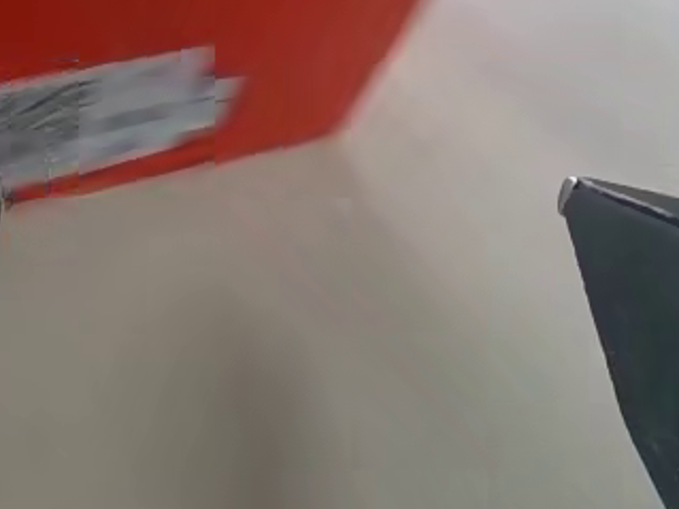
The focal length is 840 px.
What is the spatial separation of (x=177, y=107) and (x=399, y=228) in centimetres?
5.7

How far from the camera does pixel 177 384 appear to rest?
0.133 m

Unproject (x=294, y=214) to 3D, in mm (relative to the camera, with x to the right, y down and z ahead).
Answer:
(-9, -8, 170)

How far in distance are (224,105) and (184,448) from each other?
63 mm

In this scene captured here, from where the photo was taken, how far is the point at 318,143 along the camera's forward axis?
7.33 inches

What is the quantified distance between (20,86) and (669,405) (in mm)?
92

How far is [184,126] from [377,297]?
4.9 cm

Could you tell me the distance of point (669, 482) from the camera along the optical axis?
0.284 feet

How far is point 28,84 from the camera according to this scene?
0.118 metres

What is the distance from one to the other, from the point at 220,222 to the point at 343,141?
0.141 ft

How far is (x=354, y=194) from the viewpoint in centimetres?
18.0

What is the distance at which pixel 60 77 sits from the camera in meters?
0.121

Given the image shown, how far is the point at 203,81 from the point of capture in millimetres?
144

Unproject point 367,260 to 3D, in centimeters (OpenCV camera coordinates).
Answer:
(0.5, 0.1, 17.0)

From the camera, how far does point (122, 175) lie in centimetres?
15.2

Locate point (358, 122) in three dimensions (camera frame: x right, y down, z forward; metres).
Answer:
(0.004, -0.031, 0.196)

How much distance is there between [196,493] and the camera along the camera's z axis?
124 mm

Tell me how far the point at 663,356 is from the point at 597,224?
0.062ft
